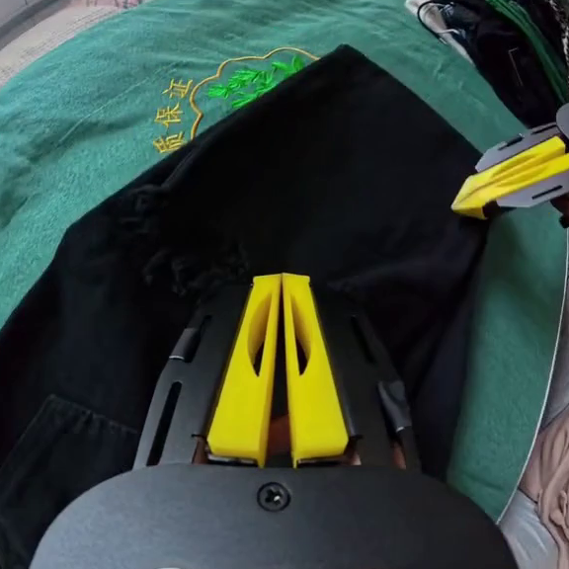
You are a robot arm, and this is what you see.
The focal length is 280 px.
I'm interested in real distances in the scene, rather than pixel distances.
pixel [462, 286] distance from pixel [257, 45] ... 0.45 m.
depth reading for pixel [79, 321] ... 0.18 m.
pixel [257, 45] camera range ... 0.34 m.
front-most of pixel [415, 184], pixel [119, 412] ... Pixel [119, 412].
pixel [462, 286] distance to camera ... 0.29 m.
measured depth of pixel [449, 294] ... 0.28 m.
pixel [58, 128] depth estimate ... 0.24 m.
